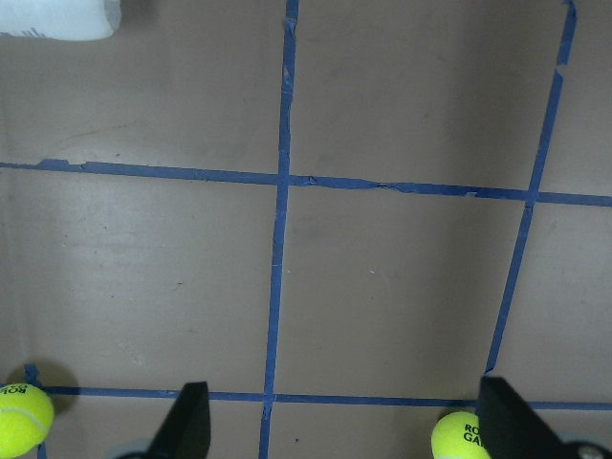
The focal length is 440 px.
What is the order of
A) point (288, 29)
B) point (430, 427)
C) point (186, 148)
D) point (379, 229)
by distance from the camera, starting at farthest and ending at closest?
point (430, 427)
point (379, 229)
point (186, 148)
point (288, 29)

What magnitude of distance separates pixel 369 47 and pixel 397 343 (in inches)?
11.50

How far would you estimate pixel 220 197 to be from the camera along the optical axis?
407 mm

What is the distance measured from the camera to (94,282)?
425 millimetres

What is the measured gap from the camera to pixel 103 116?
0.380 metres

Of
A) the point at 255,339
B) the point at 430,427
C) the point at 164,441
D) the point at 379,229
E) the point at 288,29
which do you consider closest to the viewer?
the point at 164,441

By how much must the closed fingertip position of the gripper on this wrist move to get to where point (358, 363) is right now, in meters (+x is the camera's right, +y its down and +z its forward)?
(0.038, 0.086, 0.309)

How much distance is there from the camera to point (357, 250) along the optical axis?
1.409 ft

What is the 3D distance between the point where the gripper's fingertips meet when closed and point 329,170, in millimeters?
269

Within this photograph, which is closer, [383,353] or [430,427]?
[383,353]

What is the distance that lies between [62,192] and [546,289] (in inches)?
18.86

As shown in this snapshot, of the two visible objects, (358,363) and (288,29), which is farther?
(358,363)

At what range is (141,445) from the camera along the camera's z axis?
48.6cm

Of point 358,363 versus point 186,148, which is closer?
point 186,148

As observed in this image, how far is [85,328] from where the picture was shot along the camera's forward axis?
0.440m

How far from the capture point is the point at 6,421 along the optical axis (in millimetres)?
403

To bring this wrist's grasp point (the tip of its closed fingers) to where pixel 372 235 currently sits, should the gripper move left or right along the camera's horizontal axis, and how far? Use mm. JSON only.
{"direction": "right", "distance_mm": 48}

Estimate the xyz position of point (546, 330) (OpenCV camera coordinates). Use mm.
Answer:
(250, 111, 469)

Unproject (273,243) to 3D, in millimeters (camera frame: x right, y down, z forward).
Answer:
(-37, 16, 423)

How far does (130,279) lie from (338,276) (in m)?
0.202

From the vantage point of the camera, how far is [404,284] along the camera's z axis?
1.455 ft

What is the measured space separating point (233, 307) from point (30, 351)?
0.694 feet

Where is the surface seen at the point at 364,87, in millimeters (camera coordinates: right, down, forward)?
(46, -121, 384)

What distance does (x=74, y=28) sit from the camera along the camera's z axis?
303 millimetres

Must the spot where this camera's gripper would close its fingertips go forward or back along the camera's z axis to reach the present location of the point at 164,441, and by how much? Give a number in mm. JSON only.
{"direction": "back", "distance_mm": 48}

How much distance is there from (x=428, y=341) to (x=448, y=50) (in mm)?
286

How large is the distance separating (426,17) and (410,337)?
305 mm
